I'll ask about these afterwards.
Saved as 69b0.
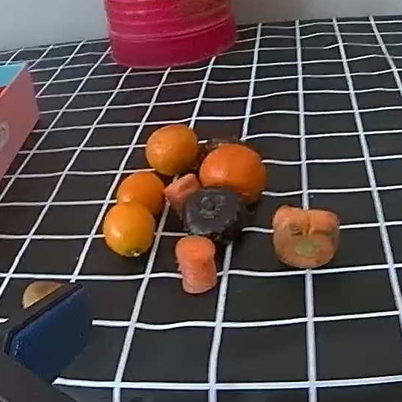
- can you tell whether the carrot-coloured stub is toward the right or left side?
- Right
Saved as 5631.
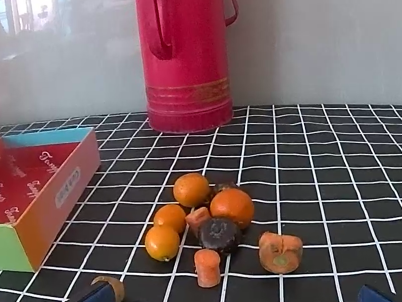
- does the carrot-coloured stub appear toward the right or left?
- Right
